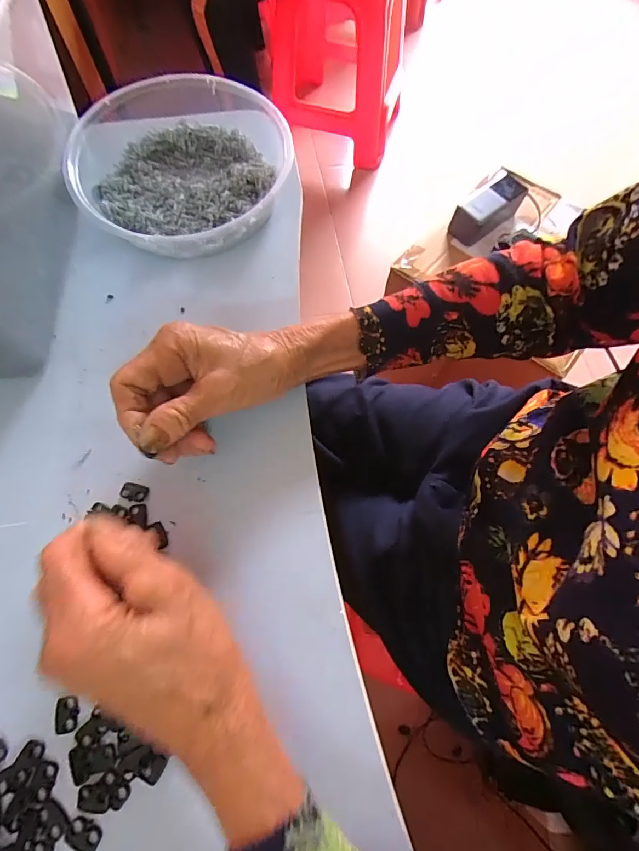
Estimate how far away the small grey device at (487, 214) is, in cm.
68.1
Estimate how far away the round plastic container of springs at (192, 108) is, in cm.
35.9
